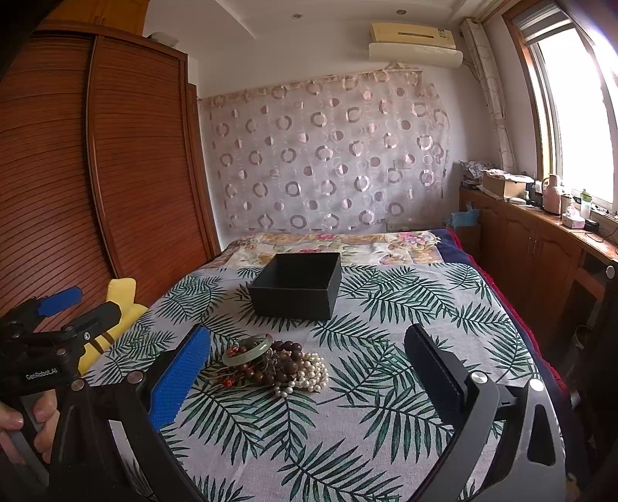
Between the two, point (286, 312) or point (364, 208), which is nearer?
point (286, 312)

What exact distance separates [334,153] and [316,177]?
0.284 meters

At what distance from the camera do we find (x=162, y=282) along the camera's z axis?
41.71 inches

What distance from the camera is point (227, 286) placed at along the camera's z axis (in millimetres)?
496

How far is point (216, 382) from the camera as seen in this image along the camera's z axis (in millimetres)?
261

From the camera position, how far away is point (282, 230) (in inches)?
93.23

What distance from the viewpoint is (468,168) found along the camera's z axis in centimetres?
165.9

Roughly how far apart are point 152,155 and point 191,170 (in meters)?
0.343

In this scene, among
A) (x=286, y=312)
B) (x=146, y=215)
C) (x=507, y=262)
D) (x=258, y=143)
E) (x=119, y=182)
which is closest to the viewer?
(x=286, y=312)

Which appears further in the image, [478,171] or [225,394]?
[478,171]

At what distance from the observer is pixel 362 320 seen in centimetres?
34.2

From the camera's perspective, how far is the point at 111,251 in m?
0.738

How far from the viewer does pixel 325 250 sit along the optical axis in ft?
4.517

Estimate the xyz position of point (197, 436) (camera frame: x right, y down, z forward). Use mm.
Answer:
(-119, 191, 185)

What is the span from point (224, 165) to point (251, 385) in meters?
2.353

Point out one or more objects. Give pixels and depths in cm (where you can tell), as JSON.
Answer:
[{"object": "leaf-print cloth", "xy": [386, 309], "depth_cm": 35.4}, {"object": "open black box", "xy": [297, 286]}]

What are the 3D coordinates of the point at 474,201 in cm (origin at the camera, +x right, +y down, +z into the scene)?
(141.0, -49.8, 161.0)

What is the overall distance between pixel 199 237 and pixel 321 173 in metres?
1.243
